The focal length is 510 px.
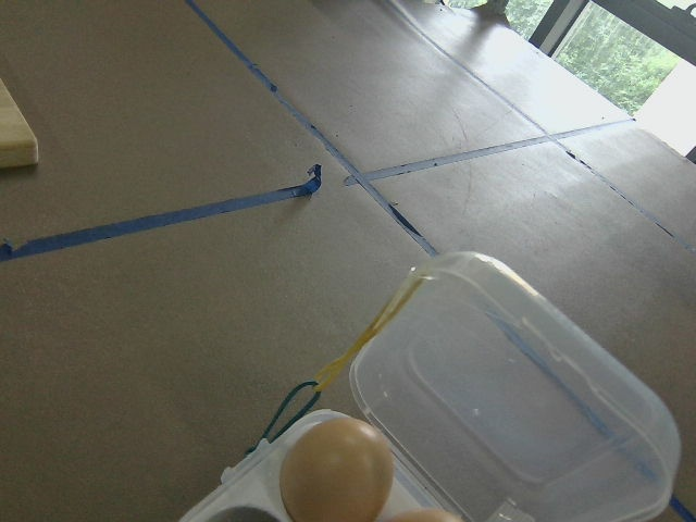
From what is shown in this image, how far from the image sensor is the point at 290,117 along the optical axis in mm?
476

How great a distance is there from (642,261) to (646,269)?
11 millimetres

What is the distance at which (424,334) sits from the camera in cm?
37.7

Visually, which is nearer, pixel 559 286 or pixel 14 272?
pixel 14 272

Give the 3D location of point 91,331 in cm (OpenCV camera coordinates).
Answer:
(-13.9, 3.6, 27.4)

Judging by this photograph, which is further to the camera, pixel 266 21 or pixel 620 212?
pixel 620 212

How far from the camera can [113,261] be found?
0.997 ft

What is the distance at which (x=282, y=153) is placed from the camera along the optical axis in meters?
0.437

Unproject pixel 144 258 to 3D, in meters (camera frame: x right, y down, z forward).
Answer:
(-0.127, -0.004, 0.315)

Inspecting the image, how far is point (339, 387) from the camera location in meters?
0.319

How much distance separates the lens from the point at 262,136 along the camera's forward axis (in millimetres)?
441

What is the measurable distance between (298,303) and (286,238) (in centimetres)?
5.8

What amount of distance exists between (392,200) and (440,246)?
0.061 m

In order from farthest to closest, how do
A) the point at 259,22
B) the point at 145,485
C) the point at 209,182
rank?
the point at 259,22, the point at 209,182, the point at 145,485

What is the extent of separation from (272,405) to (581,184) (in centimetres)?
54.6

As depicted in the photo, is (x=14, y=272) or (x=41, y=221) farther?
(x=41, y=221)

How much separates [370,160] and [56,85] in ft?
0.874

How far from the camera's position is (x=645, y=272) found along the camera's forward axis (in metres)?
0.594

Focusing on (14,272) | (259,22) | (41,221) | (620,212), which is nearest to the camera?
(14,272)

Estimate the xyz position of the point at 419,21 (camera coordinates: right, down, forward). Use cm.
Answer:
(11.0, -37.7, 78.4)

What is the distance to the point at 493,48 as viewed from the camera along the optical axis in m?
0.855

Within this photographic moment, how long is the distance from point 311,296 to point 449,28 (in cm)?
65.1

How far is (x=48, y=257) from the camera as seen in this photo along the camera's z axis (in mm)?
288
